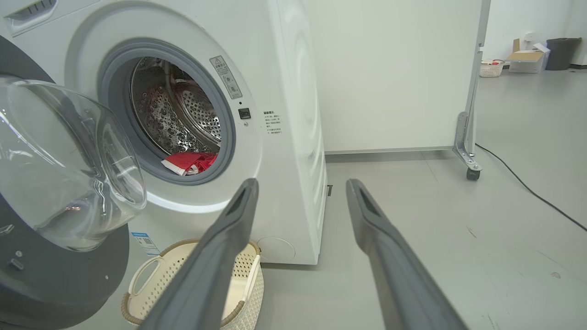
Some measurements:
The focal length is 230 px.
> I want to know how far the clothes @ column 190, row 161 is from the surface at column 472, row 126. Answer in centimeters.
~100.6 cm
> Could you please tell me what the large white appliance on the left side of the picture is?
A front-loading washing machine
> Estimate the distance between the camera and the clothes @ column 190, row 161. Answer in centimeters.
~53.7 cm
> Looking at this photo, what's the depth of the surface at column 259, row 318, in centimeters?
~48.9 cm
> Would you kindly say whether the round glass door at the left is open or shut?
The round glass door is open.
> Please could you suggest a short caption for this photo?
Robot gripper facing a washing machine with laundry inside
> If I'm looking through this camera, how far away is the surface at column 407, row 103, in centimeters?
~85.3 cm
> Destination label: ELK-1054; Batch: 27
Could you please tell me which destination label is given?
The destination label is ELK-1054.
